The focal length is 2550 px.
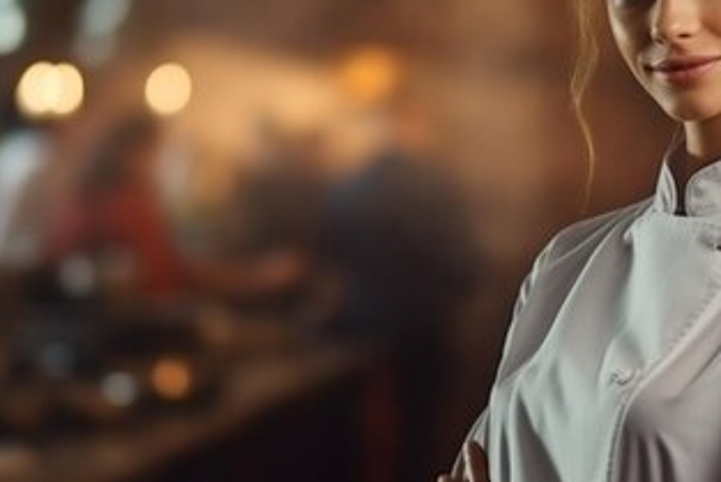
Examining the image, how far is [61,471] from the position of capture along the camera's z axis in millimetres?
6449

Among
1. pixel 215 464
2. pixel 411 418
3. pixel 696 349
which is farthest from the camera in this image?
pixel 411 418

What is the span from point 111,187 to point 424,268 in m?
1.94

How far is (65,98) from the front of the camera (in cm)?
1197

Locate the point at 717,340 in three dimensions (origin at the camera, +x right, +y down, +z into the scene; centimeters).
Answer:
(28, 8, 200)

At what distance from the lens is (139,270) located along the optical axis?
36.8 feet

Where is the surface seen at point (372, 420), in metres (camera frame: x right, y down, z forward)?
(0.05, 0.83, 11.83)

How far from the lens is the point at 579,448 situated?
6.71 feet

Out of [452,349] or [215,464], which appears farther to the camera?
[452,349]

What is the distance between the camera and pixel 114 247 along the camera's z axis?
452 inches

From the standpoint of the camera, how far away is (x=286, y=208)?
43.3 feet

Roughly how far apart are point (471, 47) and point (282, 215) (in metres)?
1.36

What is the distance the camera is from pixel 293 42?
42.8 feet

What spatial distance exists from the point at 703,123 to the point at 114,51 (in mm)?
11560

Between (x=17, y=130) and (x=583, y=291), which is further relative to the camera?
(x=17, y=130)

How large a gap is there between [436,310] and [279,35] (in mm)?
1648

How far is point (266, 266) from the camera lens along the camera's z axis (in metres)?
12.4

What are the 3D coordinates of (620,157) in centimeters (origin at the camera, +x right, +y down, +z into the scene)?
(125, -40, 1217)

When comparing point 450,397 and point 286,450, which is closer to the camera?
point 286,450

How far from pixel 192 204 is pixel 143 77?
73 cm

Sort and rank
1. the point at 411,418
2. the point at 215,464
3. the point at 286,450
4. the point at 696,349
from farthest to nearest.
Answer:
the point at 411,418 > the point at 286,450 > the point at 215,464 > the point at 696,349

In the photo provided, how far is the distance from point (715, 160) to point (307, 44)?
11.0m

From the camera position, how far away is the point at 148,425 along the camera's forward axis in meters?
7.55
